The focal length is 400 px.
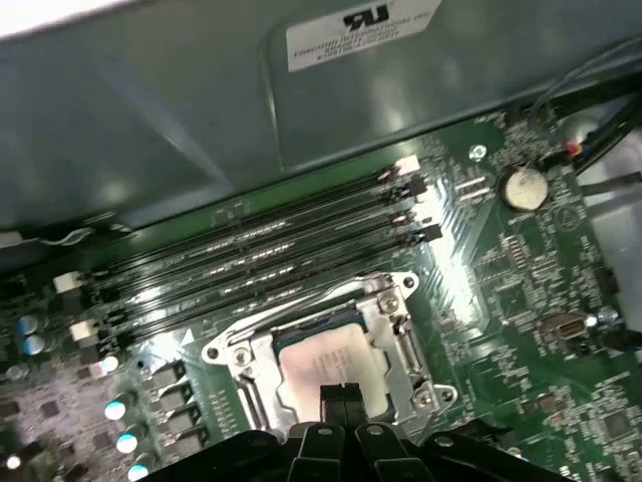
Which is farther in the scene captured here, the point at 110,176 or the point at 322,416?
the point at 322,416

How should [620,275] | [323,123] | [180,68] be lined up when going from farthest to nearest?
[620,275], [323,123], [180,68]

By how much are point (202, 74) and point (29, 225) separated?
0.330 ft

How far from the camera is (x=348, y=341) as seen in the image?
174 millimetres

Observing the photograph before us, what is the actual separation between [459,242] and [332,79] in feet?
0.39

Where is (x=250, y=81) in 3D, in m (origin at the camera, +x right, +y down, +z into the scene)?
(-0.013, -0.032, 0.077)

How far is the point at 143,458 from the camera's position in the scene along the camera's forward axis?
172mm

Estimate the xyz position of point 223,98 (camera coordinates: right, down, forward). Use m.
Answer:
(-0.020, -0.030, 0.081)

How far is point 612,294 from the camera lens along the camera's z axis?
190mm

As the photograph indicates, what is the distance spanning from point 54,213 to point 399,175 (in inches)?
5.05

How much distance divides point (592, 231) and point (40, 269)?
10.12 inches

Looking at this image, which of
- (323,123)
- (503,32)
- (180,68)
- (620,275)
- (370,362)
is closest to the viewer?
(180,68)

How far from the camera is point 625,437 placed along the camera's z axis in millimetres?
191

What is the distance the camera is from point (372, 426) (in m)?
0.12

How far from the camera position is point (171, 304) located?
17.6 cm

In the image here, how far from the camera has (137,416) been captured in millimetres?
175

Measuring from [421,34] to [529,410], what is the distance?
17.9 cm

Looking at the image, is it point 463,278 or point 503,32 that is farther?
point 463,278

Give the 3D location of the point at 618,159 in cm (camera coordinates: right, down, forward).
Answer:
(16.0, -4.6, 21.1)

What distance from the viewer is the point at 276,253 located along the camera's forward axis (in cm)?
17.9

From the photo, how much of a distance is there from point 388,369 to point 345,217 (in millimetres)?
70

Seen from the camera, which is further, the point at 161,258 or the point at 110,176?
the point at 161,258

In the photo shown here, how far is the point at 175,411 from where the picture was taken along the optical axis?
174 millimetres
